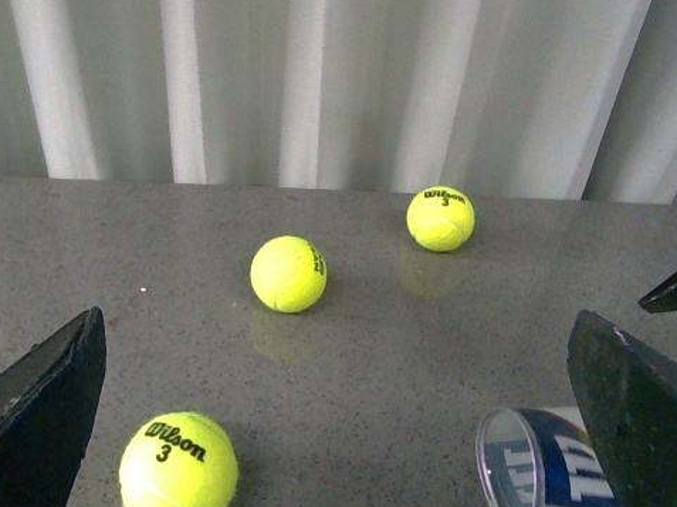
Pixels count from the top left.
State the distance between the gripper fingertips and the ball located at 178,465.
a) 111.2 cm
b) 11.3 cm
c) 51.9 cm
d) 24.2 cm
d

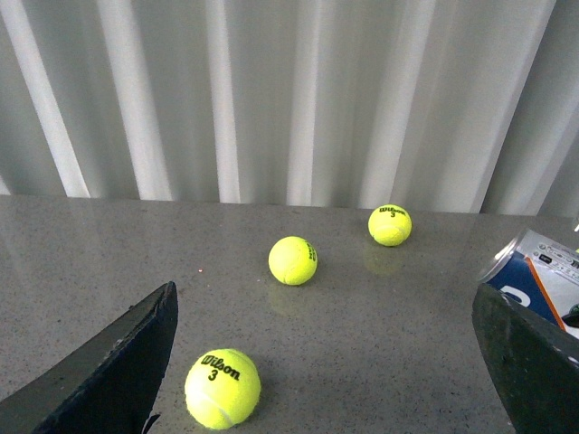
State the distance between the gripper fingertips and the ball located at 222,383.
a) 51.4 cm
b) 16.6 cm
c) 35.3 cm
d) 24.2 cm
d

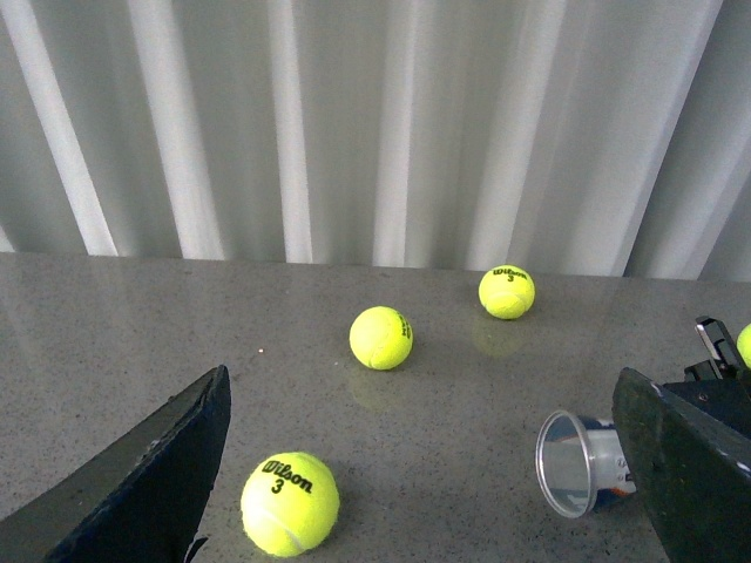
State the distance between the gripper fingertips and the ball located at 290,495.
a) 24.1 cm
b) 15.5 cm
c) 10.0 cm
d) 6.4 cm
a

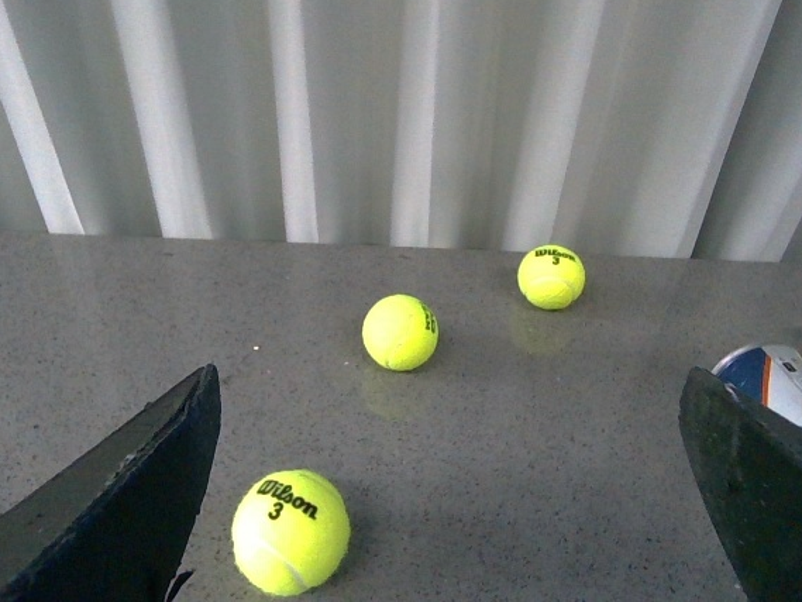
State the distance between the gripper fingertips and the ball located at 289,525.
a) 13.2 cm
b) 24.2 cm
b

